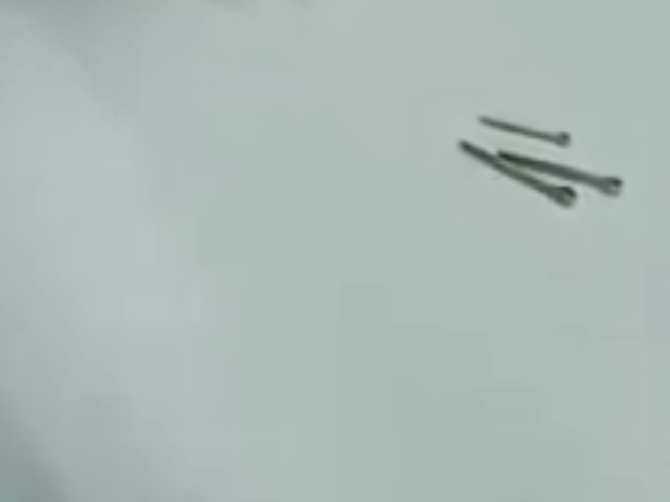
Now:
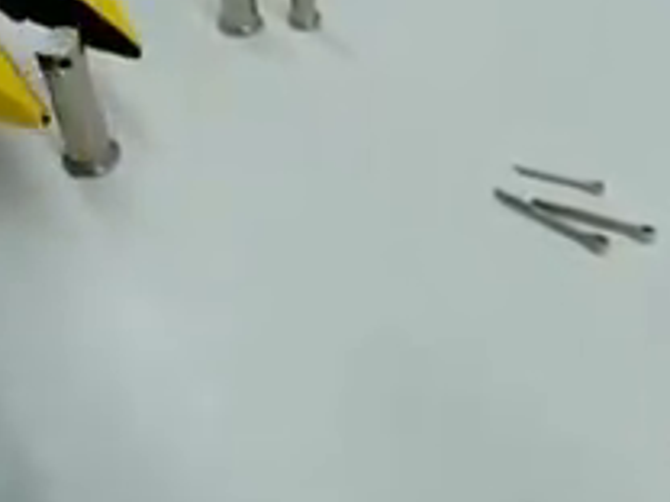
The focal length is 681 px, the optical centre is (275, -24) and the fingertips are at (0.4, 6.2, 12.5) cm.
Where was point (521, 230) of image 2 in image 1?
[489, 185]
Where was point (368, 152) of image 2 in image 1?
[334, 105]
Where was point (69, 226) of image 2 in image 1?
[40, 188]
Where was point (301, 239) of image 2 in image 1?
[267, 195]
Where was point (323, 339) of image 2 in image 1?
[291, 297]
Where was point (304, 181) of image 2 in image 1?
[270, 136]
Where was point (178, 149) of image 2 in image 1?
[148, 106]
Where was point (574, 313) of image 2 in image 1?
[546, 274]
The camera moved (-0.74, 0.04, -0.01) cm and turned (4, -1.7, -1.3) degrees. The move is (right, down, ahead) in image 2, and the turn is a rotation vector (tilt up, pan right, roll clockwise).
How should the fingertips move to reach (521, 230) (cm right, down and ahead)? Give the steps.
Same point in image 1: (489, 185)
Lens distortion: too large to triangulate
Depth: about 23.6 cm
Right of the camera: about 9.4 cm
Down from the camera: about 9.7 cm
Offset = (right, down, depth) - fingertips = (9.4, 9.7, 23.6) - (0.4, 6.2, 12.5) = (9.0, 3.5, 11.1) cm
Between the fingers? no
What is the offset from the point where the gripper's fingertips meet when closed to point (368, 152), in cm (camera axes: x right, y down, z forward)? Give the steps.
Same point in image 1: (334, 105)
Lens distortion: too large to triangulate
Depth: about 28.3 cm
Right of the camera: about 4.0 cm
Down from the camera: about 7.6 cm
Offset = (right, down, depth) - fingertips = (4.0, 7.6, 28.3) - (0.4, 6.2, 12.5) = (3.6, 1.4, 15.8) cm
Between the fingers? no
